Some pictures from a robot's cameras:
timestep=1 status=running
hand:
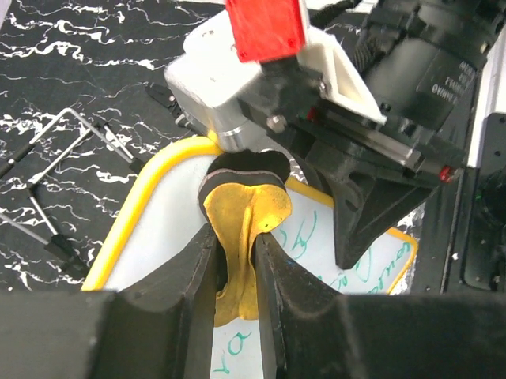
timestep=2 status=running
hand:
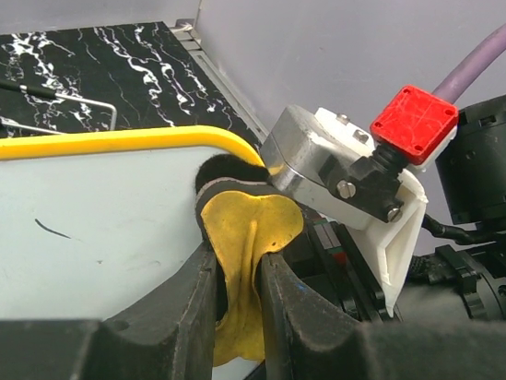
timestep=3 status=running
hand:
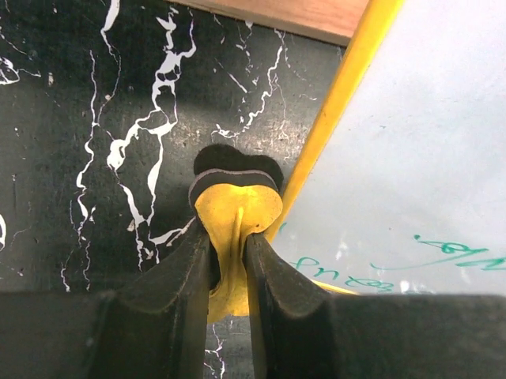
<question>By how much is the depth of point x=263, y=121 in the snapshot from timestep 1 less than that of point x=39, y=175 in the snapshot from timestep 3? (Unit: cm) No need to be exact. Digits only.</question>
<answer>11</answer>
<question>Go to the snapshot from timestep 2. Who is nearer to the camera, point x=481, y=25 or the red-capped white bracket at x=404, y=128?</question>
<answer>red-capped white bracket at x=404, y=128</answer>
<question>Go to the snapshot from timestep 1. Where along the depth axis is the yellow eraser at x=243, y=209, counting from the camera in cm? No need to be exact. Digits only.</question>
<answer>13</answer>
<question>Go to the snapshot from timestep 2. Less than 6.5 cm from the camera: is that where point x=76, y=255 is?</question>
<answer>no</answer>
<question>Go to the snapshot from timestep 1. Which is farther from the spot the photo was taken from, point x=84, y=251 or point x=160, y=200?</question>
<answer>point x=84, y=251</answer>
